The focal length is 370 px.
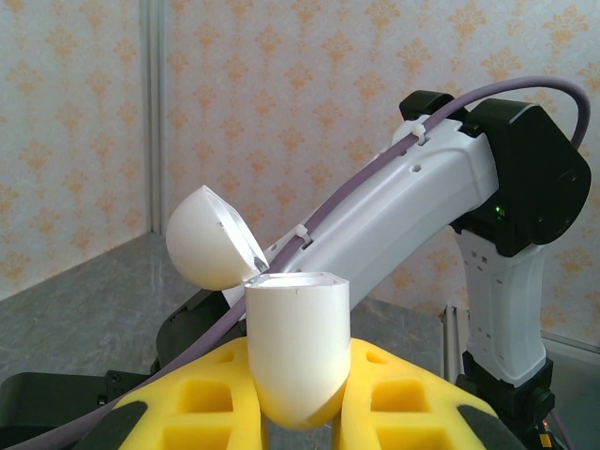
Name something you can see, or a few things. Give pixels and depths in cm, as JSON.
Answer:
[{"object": "white charging case", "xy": [294, 328], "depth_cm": 6.5}]

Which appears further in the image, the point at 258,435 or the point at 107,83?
the point at 107,83

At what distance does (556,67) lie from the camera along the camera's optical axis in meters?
0.59

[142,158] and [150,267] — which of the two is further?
[142,158]

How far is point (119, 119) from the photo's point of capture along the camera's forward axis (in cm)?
78.6

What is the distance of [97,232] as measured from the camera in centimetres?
80.2

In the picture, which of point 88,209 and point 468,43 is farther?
point 88,209

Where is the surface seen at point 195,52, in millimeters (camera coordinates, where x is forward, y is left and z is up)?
(787, 215, 373)

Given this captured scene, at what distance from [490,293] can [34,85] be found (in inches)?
28.77

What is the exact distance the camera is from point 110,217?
82.7cm

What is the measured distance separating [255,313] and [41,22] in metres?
0.75

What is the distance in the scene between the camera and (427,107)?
25.1 centimetres

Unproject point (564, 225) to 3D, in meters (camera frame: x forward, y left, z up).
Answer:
(0.254, -0.187, 0.000)

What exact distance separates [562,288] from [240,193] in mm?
673

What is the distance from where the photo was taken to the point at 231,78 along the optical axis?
30.68 inches

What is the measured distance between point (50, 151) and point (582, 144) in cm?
91.4

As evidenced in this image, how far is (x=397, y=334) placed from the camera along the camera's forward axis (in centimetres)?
65.4

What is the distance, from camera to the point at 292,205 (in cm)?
82.2
